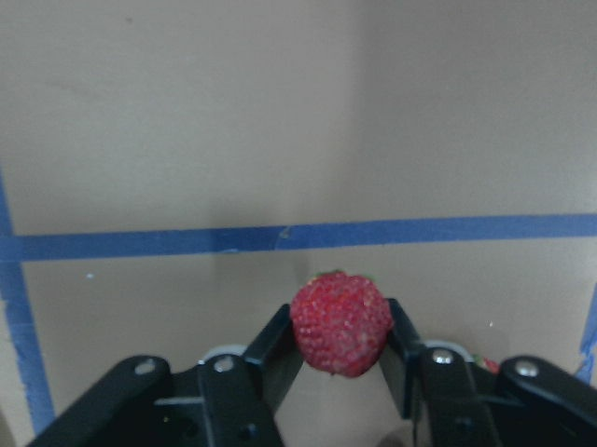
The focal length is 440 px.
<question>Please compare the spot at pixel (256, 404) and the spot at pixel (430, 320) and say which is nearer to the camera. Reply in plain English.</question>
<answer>The spot at pixel (256, 404) is closest.</answer>
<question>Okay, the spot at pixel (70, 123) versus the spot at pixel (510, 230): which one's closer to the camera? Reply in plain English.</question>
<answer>The nearer one is the spot at pixel (70, 123).</answer>
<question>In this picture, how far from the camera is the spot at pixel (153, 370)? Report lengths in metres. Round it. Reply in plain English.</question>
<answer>Somewhere near 0.10m.</answer>
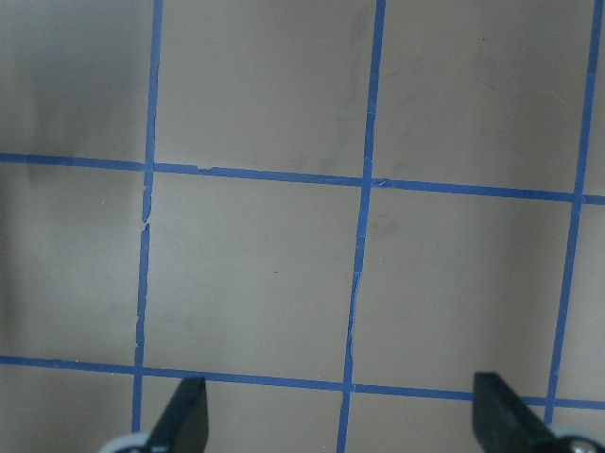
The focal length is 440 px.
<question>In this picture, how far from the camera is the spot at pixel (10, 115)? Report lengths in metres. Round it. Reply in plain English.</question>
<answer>Somewhere near 0.49m.</answer>
